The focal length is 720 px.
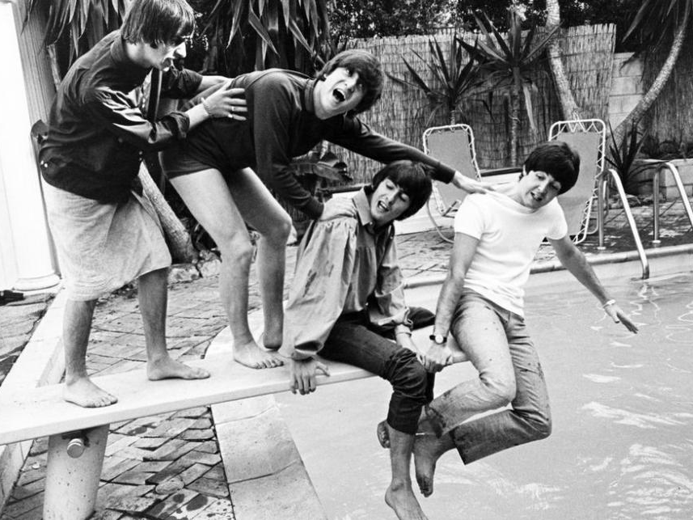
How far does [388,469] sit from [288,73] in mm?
1710

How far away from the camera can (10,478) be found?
2.75m

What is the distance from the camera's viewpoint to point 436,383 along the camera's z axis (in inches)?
154

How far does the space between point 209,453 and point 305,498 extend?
0.56 m

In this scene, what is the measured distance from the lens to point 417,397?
94.4 inches

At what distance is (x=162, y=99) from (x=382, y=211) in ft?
3.44

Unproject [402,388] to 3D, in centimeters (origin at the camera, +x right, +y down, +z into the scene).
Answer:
(19, 43, 240)

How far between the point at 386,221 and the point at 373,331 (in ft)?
1.39

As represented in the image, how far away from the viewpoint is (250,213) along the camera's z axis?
2927 millimetres

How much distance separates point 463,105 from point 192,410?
6.50m

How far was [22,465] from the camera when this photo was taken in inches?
115

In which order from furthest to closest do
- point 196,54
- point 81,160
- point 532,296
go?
point 196,54, point 532,296, point 81,160

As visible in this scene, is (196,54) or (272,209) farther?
(196,54)

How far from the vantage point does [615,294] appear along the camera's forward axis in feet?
16.6

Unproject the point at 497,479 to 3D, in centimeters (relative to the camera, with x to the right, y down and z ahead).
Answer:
(63, 91, 299)

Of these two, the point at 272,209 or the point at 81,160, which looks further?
the point at 272,209

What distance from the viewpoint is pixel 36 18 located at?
234 inches

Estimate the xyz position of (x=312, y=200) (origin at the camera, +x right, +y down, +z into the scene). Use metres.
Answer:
(-0.12, -0.20, 2.44)

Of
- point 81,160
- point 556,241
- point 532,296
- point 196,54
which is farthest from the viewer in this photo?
point 196,54

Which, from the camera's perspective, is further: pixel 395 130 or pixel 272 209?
pixel 395 130

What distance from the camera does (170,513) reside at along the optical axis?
2452 millimetres

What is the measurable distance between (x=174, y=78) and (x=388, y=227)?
1008 millimetres

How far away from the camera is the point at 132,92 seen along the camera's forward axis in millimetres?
2575
